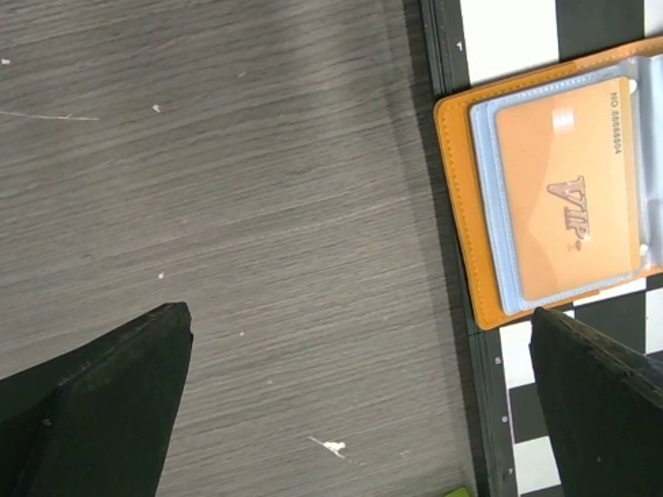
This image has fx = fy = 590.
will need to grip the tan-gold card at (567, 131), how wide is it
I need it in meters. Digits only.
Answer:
0.056
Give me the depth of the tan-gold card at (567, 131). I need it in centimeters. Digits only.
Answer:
23.0
